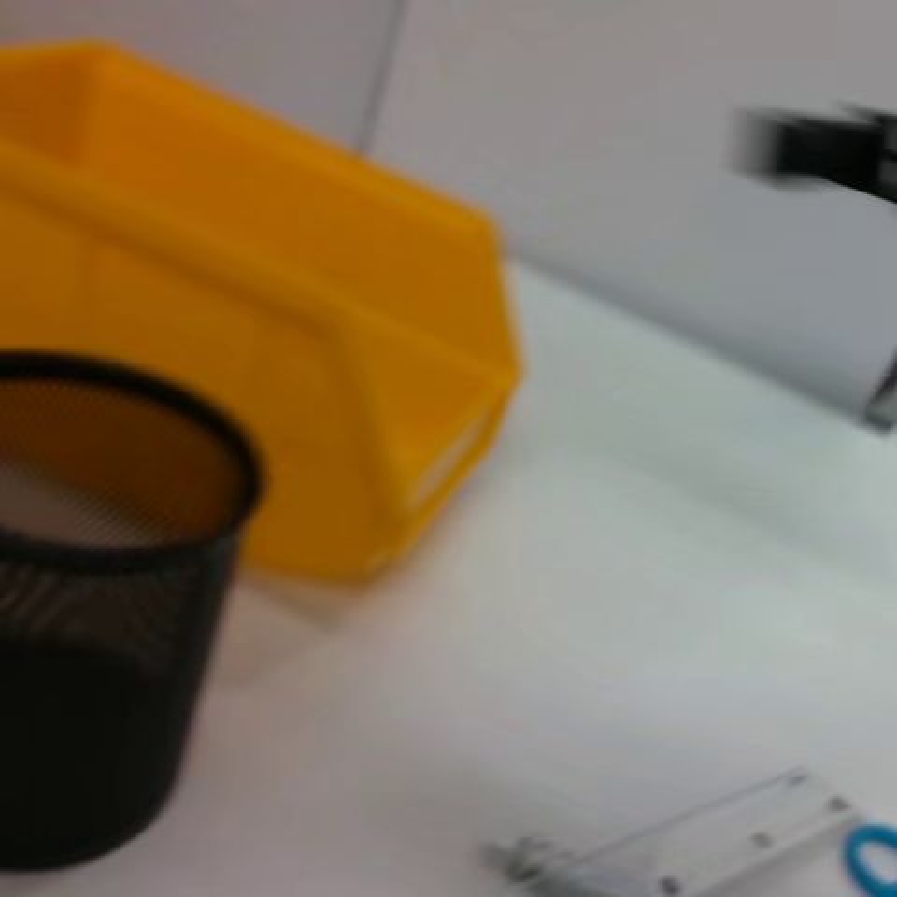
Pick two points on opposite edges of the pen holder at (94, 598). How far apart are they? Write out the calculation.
Real size ≈ 12.2 cm
Opposite edges: (130, 372), (130, 840)
Size in pixels = 840 - 372 = 468 px
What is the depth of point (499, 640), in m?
0.43
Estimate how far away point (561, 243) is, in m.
0.81
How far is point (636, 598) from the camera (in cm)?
48.8
